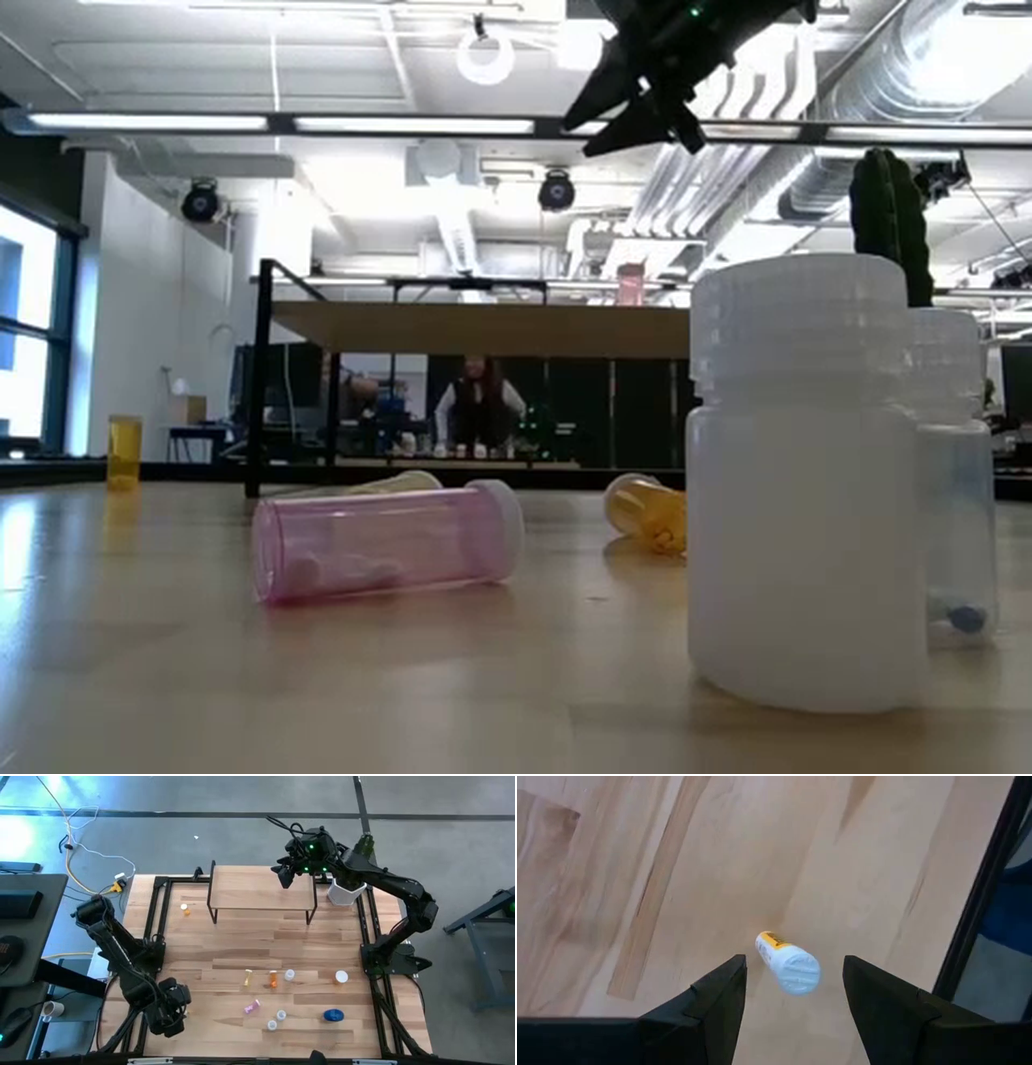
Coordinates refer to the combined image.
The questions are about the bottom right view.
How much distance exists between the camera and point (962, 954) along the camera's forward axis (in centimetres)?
22.2

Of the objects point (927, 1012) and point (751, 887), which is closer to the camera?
point (927, 1012)

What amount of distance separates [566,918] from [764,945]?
0.124 m

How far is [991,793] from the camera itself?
210mm

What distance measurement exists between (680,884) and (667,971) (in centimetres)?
5.9

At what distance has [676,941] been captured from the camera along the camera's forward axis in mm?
173

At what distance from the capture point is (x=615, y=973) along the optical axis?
16.8cm

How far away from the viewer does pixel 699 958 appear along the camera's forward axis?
0.178 m

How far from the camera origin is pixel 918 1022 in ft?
0.198

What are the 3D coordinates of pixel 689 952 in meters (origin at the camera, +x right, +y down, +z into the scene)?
(-0.059, 0.020, 0.176)

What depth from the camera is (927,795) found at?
198 millimetres

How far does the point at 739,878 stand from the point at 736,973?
103 millimetres

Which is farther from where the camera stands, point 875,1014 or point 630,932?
point 630,932

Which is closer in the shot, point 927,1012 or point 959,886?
point 927,1012

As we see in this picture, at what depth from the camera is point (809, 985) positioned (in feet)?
0.356

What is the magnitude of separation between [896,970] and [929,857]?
9.5 centimetres

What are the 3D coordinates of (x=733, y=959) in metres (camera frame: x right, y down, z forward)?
(-0.016, 0.014, 0.100)
